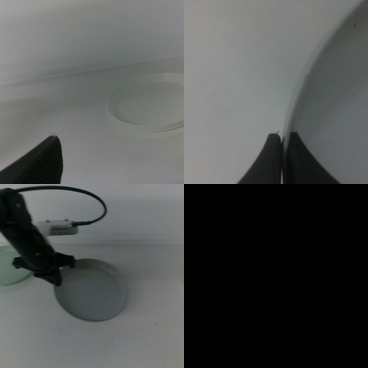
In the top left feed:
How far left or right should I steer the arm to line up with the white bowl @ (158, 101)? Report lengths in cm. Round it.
right 7 cm

